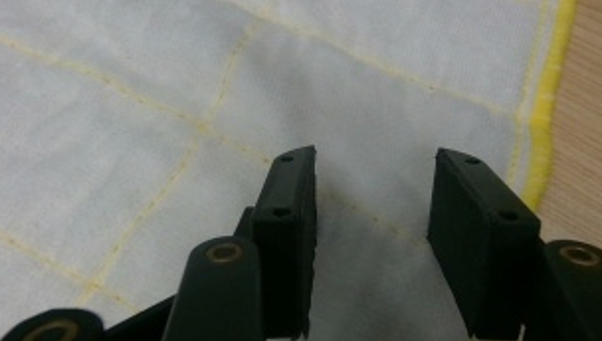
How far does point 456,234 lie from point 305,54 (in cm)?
7.6

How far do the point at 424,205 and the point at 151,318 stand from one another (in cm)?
7.4

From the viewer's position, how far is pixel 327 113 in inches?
4.91

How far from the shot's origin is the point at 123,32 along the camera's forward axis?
5.32 inches

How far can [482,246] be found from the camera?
7.0 centimetres

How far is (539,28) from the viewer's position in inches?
5.37

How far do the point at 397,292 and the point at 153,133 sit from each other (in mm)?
78

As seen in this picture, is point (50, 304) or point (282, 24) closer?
point (50, 304)

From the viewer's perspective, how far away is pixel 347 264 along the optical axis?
108mm

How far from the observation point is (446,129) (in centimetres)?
12.2

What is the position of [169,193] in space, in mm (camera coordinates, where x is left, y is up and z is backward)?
(34, -6, -116)

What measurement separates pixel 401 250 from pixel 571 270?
0.165 feet

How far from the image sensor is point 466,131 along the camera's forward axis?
122 mm

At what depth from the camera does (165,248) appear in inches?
4.34

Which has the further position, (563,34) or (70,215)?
(563,34)

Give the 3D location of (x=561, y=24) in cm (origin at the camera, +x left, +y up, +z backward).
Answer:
(-8.7, 4.9, -13.7)
